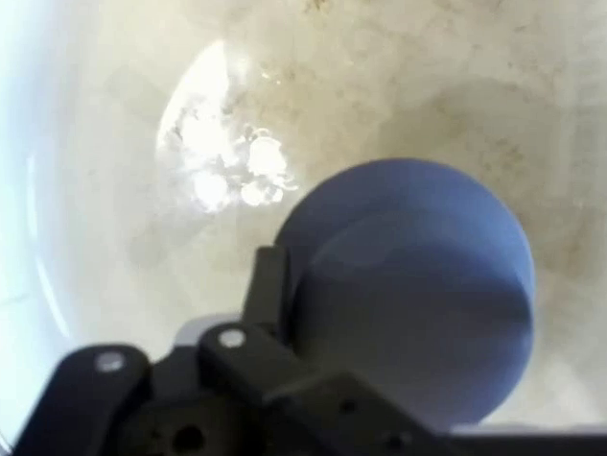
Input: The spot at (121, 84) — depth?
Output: Relative to the camera, the spot at (121, 84) sits at a depth of 0.254 m.
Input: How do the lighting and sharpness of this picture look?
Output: The picture is rather soft and blurry, with bright glare reflecting off the pale glossy surface.
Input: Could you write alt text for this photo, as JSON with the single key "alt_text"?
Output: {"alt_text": "A black gripper beside a rounded blue object over a pale, glossy surface with brownish marks and bright reflections."}
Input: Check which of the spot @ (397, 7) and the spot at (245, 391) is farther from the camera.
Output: When the spot @ (397, 7) and the spot at (245, 391) are compared by camera distance, the farther is the spot @ (397, 7).
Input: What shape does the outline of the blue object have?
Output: Roughly round
